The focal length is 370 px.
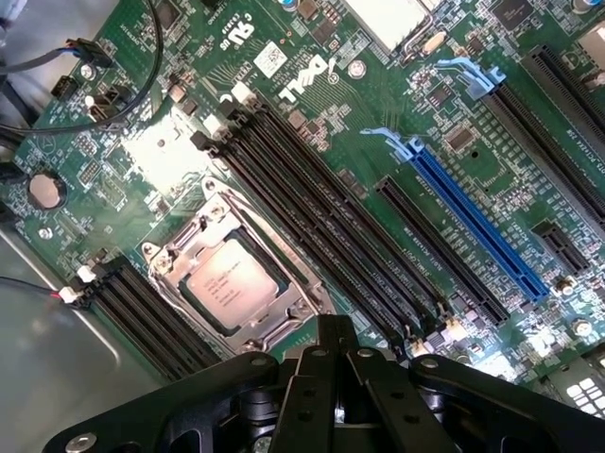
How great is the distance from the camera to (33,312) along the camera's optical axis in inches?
8.24

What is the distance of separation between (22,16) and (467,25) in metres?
0.243

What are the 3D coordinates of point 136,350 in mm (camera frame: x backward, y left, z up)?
(-235, 105, -76)

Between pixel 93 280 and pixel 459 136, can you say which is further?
pixel 93 280

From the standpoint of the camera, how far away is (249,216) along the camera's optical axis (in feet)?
0.643

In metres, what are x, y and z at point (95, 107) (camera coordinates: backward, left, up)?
(-0.186, 0.104, 0.062)

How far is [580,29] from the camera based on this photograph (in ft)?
0.496

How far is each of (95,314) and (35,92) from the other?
0.461ft

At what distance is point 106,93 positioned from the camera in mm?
186

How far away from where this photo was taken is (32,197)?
217 mm

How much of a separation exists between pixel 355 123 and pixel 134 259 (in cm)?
14.9

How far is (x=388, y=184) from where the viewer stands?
0.171 meters

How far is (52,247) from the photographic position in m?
0.230

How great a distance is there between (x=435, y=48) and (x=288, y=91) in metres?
0.068

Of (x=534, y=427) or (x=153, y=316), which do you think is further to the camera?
(x=153, y=316)

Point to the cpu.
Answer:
(229, 284)

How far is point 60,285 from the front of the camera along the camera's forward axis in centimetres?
23.2

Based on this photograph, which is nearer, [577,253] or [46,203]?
[577,253]
